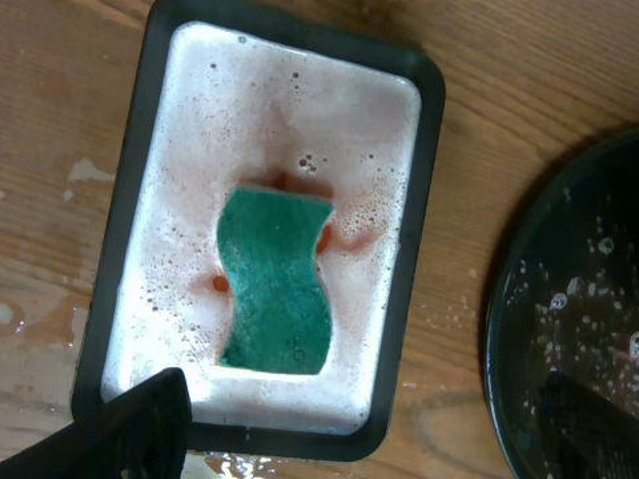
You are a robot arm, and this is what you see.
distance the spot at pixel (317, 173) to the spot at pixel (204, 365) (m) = 0.148
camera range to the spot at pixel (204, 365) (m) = 0.290
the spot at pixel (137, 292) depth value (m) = 0.285
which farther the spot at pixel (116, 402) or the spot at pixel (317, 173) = spot at pixel (317, 173)
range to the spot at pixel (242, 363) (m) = 0.278
